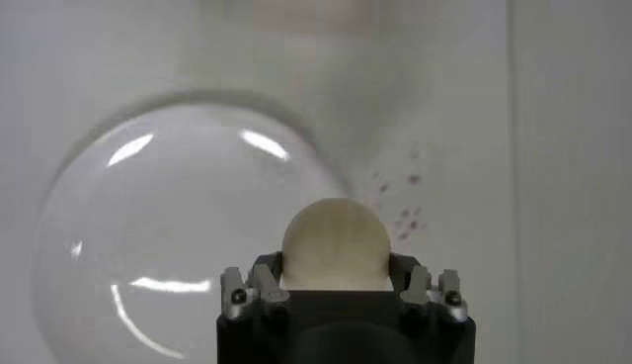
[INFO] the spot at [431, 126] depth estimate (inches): 15.5
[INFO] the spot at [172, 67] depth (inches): 13.2
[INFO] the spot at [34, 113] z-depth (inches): 12.2
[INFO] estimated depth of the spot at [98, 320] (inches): 12.2
